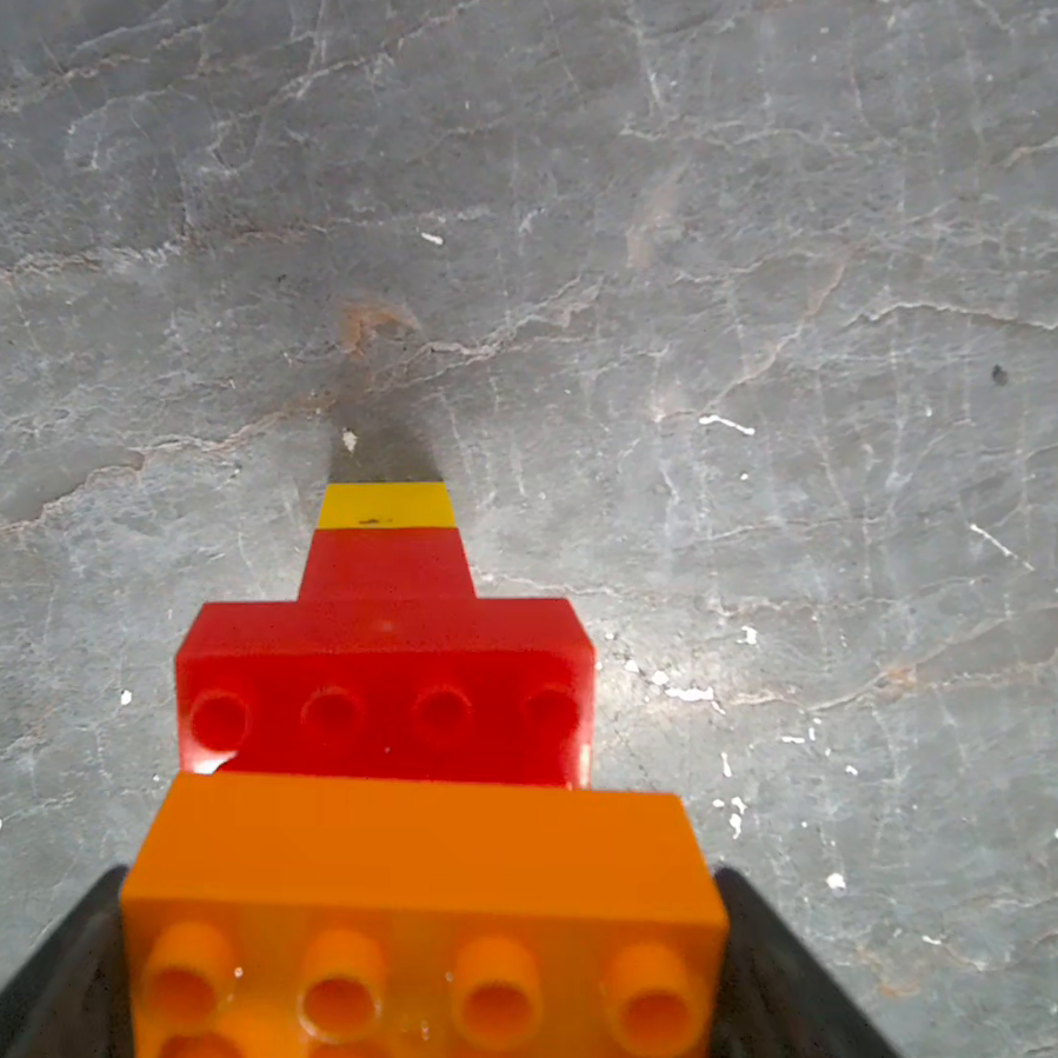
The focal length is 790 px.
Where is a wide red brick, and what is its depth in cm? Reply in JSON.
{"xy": [384, 665], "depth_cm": 12.0}
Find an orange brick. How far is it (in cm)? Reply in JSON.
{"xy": [425, 859], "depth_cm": 8.4}
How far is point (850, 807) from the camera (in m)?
0.237
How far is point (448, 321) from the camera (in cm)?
20.2
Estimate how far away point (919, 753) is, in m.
0.235
